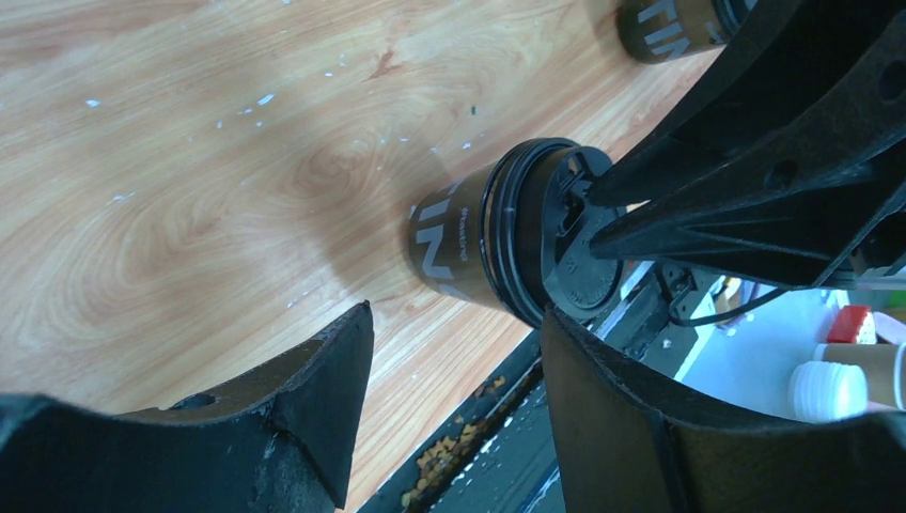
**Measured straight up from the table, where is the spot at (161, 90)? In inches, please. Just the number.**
0.0

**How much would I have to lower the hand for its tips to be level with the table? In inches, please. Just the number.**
4.8

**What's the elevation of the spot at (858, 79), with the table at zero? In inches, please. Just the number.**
8.4

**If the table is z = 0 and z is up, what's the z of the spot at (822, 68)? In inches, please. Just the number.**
7.8

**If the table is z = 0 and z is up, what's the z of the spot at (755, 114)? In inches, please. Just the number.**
7.0

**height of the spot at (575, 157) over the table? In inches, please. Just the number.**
4.5

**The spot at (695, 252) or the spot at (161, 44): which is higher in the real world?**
spot at (695, 252)

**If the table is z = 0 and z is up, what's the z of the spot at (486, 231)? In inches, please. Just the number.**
3.7

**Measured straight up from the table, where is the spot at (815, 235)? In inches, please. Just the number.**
7.5

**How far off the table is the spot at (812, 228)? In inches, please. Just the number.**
7.5

